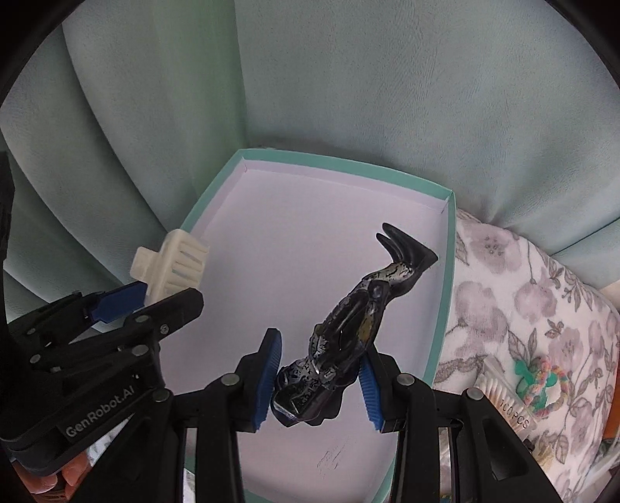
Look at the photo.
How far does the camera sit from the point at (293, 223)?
21.7 centimeters
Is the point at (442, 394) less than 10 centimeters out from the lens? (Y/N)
Y
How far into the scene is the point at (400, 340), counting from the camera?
16.5 centimeters
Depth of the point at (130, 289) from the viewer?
12.8 centimeters
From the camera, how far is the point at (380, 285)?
9.5 centimeters
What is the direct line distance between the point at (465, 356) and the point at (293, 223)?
19.1 centimeters
